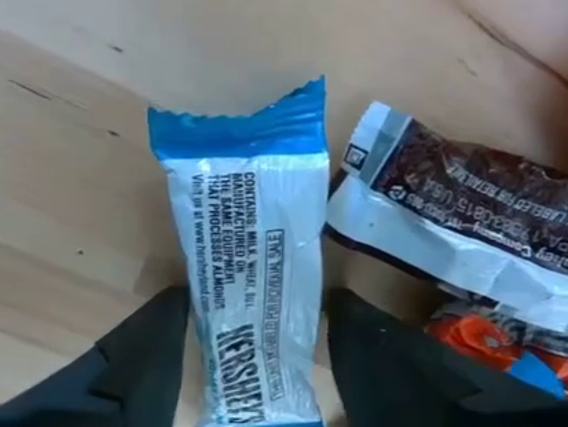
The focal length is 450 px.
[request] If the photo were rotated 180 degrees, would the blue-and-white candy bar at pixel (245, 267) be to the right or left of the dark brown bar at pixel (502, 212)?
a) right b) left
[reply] a) right
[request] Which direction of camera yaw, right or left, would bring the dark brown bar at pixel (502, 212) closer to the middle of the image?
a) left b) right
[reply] b) right
